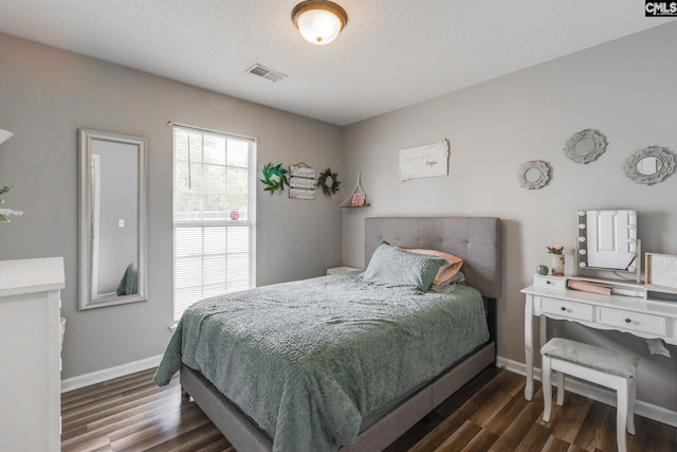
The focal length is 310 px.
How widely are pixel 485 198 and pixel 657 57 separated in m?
1.41

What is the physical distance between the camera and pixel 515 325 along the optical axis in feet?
8.86

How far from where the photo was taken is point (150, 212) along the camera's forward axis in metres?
2.77

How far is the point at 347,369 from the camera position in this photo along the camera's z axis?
4.90ft

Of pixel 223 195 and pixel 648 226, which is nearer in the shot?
pixel 648 226

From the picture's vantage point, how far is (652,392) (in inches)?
81.3

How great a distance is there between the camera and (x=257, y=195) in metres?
3.45

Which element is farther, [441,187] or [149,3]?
[441,187]

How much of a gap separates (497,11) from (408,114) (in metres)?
1.59

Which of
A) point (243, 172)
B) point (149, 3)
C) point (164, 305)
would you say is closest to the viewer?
point (149, 3)

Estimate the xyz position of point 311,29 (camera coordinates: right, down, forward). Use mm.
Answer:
(-161, -1173, 1866)

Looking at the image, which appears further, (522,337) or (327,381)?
(522,337)

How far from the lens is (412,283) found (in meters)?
2.58

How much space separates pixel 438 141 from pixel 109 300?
333 cm

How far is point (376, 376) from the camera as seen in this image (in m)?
1.60

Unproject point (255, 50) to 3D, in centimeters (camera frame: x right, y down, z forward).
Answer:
(-62, -132, 236)

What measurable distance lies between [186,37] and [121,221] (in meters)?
1.56

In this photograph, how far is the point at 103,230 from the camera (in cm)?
255

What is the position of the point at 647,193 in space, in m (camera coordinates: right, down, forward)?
(2.06, -0.22, 2.09)

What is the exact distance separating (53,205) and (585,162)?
4.00m

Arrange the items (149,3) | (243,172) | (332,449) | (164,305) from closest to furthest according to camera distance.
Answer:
(332,449) → (149,3) → (164,305) → (243,172)

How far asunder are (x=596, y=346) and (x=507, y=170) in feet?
4.82

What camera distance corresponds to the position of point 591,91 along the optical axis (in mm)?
2312
